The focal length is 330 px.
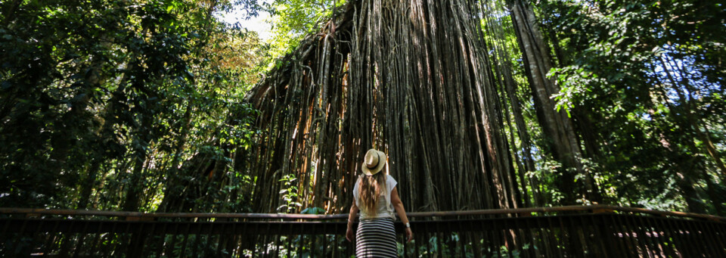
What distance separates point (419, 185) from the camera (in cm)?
347

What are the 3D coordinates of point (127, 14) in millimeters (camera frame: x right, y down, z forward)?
(-2087, -1012, 2949)

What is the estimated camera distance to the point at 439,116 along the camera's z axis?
3797 mm

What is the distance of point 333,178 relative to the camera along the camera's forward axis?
399cm

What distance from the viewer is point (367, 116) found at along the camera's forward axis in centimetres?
416

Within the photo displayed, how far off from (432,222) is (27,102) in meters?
2.79

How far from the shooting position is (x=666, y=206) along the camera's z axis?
5.36 meters

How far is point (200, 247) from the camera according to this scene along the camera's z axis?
136 inches

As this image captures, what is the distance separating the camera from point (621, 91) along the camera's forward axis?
4816mm

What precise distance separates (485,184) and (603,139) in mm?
4001

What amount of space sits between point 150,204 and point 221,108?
155 centimetres

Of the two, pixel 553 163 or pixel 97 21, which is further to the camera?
pixel 553 163

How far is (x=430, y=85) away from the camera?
13.2 ft

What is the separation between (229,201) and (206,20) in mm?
2268

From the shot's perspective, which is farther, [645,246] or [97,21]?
[97,21]

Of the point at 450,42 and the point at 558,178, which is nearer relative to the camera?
the point at 450,42

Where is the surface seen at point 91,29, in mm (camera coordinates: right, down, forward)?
(-2307, -847, 2824)

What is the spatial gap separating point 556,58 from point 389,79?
4.49 meters

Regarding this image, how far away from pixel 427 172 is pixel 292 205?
160 cm

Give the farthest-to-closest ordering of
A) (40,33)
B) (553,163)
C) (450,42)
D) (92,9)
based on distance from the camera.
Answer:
(553,163) → (450,42) → (92,9) → (40,33)

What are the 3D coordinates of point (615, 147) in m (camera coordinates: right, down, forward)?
(4.23, 0.32, 5.56)

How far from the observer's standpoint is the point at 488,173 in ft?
11.3

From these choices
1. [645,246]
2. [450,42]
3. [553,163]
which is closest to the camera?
[645,246]
